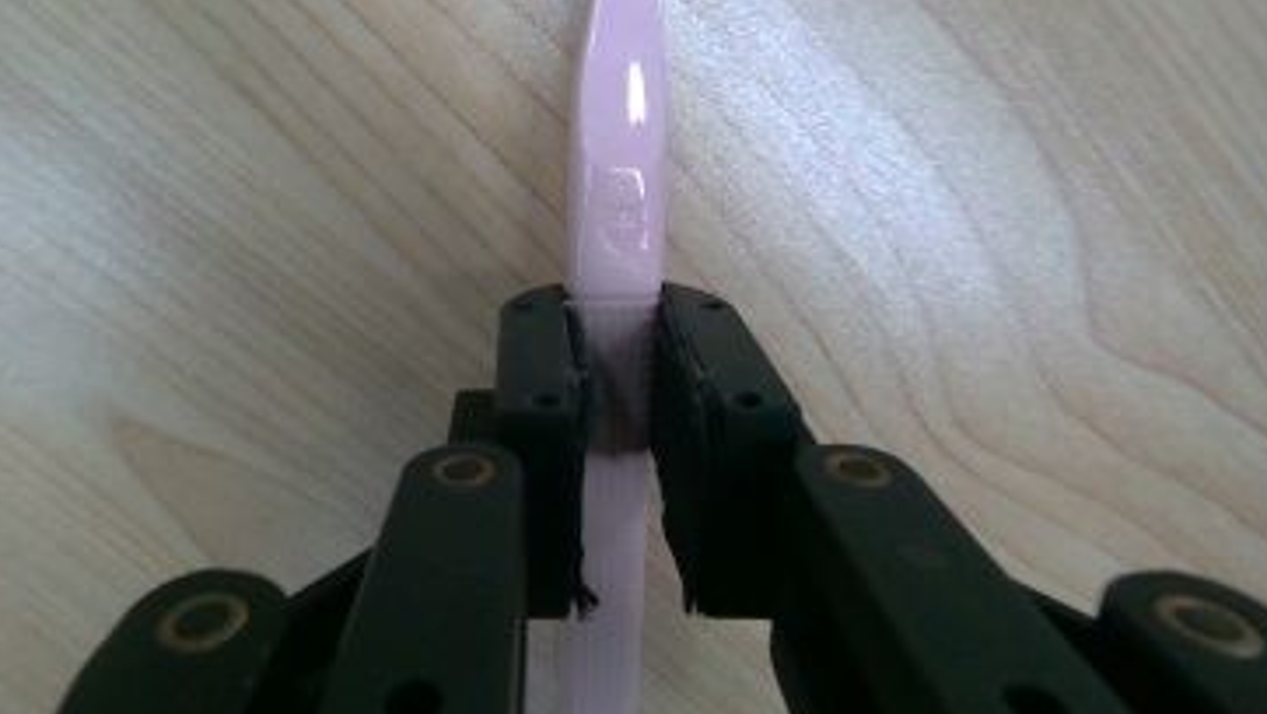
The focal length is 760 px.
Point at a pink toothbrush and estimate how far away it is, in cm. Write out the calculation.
Location: (614, 218)
Edges: (573, 303), (657, 306)
Size in pixels = √((657 − 573)² + (306 − 303)²) = 84 px
True size ≈ 1.0 cm
Distance = focal length × true size ÷ size in pixels = 760 × 1.0 ÷ 84 = 9.0 cm
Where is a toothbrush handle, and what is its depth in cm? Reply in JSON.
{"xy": [621, 127], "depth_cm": 8.8}
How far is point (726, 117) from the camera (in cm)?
11.4
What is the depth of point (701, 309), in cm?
9.1
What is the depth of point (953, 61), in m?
0.112
